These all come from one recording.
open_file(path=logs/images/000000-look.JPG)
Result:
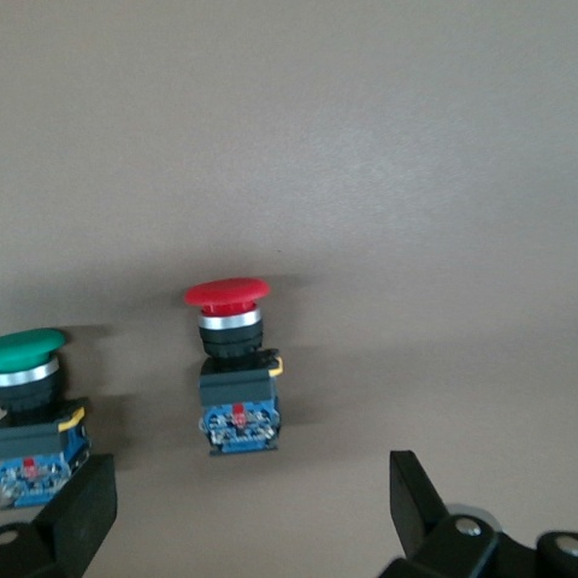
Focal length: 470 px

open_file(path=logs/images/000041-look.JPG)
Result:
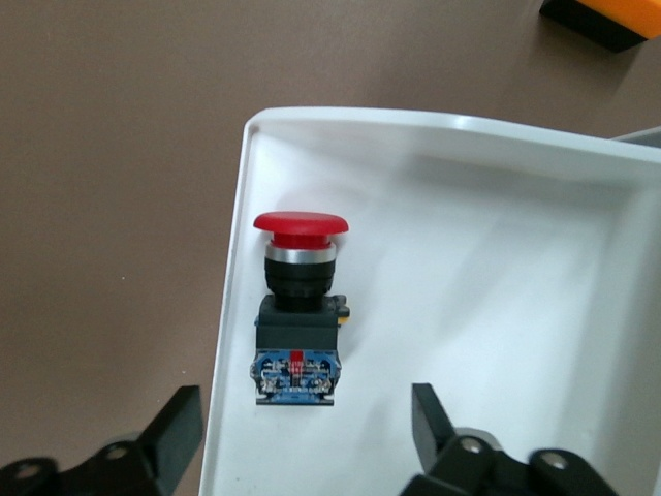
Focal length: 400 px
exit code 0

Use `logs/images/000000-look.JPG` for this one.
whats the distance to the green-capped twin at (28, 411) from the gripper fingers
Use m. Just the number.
0.122
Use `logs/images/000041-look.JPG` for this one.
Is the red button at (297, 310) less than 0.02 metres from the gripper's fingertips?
no
